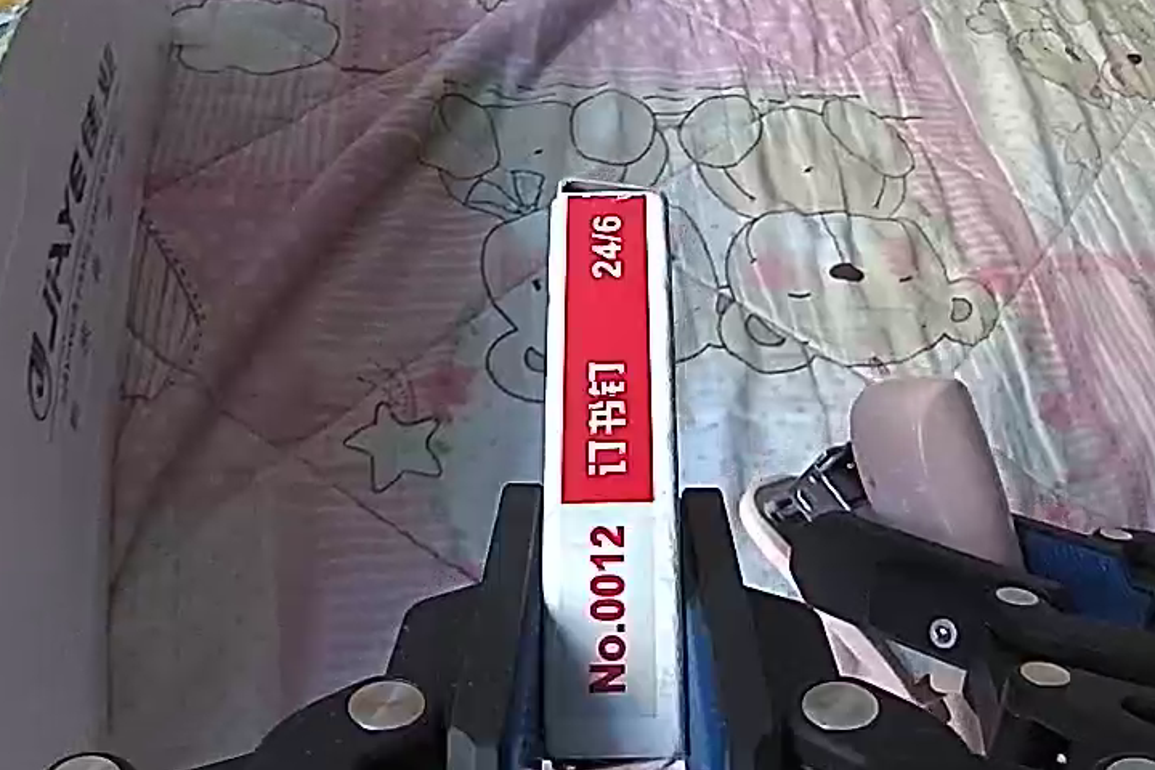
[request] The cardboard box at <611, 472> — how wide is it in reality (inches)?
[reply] 0.6
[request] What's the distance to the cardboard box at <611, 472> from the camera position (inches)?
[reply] 4.2
